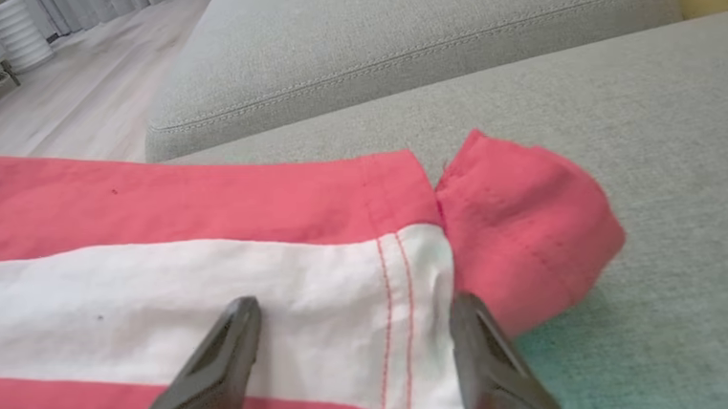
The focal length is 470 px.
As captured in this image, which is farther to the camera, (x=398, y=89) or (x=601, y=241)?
(x=398, y=89)

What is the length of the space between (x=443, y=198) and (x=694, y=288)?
7.1cm

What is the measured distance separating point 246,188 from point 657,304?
0.394 ft

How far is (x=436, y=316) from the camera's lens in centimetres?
10.6

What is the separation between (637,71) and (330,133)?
6.06 inches

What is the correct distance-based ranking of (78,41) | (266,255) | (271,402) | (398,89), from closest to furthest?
(271,402) → (266,255) → (398,89) → (78,41)

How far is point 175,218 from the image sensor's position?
13.5 centimetres

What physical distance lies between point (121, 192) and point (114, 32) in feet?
10.92

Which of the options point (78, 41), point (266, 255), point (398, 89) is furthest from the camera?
point (78, 41)

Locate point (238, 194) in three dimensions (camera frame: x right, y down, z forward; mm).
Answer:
(-38, -3, 143)

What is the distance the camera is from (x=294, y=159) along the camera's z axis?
0.808 feet

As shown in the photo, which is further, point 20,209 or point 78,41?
point 78,41

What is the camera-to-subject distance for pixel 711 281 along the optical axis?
126 mm

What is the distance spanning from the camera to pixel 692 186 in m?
0.16

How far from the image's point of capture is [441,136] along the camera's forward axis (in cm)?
22.7

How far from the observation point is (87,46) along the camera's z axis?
9.418ft

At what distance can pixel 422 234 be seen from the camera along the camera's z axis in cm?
11.6

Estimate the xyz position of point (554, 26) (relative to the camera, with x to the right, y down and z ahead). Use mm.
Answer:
(172, -160, 457)

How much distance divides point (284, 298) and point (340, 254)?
1.8 cm

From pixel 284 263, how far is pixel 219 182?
4.9 cm

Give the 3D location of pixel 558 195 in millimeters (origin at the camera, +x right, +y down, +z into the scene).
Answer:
(46, -2, 116)

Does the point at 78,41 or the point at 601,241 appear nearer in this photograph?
the point at 601,241

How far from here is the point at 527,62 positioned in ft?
0.96
